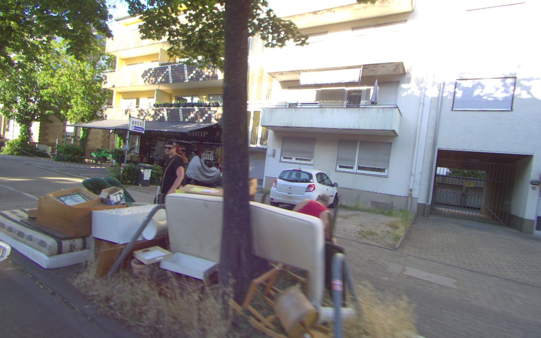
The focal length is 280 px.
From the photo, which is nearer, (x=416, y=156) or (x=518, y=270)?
(x=518, y=270)

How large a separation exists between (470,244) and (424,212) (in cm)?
456

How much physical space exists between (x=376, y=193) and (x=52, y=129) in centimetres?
3351

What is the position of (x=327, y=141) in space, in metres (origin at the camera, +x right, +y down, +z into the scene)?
(2.87, -1.75, 14.32)

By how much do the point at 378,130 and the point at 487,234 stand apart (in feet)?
17.2

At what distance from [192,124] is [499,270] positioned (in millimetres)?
15073

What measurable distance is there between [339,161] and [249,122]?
11.6 meters

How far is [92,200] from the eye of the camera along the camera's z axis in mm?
4103

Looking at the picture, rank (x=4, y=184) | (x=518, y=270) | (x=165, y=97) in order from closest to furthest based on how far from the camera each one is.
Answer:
1. (x=518, y=270)
2. (x=4, y=184)
3. (x=165, y=97)

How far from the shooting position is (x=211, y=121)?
649 inches

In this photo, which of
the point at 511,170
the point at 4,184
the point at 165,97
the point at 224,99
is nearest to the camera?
the point at 224,99

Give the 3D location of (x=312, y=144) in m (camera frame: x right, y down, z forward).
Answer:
(2.19, -1.64, 14.77)

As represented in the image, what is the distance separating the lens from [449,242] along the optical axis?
743cm

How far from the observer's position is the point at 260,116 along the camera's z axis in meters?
14.7

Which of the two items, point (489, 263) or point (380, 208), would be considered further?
point (380, 208)

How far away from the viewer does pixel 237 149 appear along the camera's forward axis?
281 cm

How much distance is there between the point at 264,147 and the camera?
16.4 metres

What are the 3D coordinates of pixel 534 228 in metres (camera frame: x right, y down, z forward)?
(9.73, 1.86, 10.28)

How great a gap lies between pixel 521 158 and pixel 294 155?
389 inches

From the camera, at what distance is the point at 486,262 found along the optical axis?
19.5 ft

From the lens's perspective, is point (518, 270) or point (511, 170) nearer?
point (518, 270)

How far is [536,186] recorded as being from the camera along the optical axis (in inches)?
404

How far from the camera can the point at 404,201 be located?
12.4 metres
